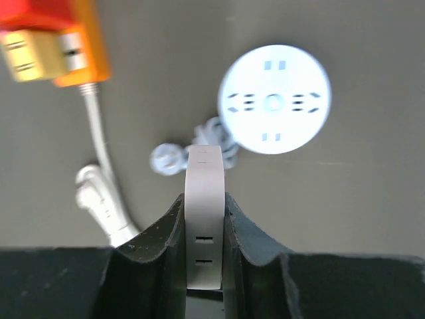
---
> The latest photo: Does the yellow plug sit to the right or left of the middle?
left
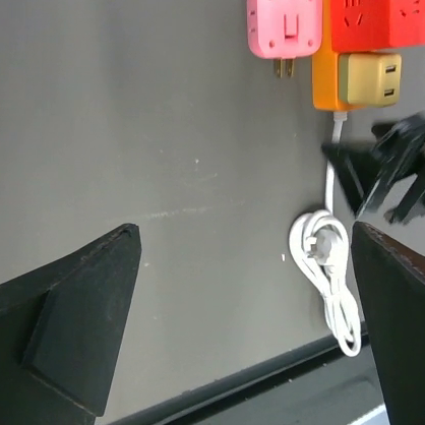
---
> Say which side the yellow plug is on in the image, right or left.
right
